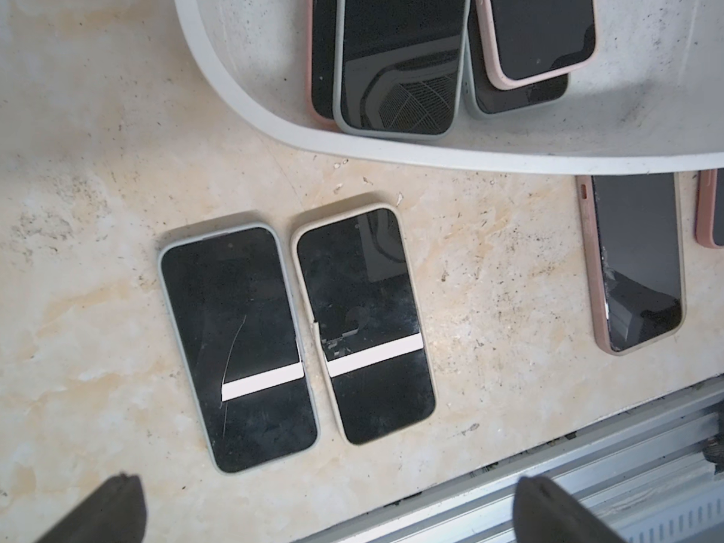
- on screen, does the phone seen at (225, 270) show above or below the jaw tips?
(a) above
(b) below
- a
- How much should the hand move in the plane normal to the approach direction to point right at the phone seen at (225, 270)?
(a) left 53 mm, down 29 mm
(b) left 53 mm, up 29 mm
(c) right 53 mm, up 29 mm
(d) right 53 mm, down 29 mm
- a
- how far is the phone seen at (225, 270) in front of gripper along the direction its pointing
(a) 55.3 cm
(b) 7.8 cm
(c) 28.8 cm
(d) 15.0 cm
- d
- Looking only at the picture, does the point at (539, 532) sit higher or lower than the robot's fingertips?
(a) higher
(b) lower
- b
